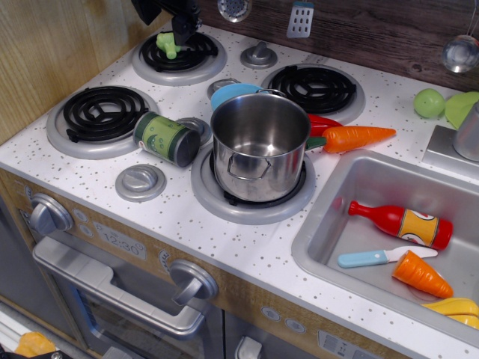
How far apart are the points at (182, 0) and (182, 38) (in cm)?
4.5
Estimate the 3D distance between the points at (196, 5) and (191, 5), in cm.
0.5
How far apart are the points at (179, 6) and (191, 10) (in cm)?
1.4
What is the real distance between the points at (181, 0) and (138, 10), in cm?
7.6
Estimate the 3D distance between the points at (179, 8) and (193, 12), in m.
0.014
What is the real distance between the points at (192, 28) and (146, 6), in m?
0.072
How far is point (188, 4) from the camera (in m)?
0.458
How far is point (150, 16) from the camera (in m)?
0.527
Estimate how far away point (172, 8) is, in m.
0.479
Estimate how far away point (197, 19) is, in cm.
47.0
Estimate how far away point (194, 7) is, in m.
0.457
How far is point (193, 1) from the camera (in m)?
0.460
